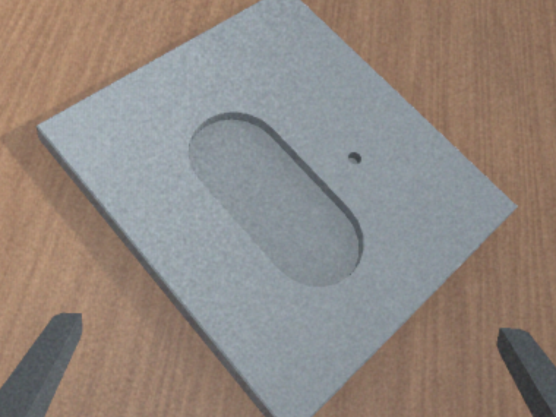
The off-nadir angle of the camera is 27 deg.
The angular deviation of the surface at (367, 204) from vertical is 90 deg.
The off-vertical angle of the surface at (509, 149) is 90 deg.
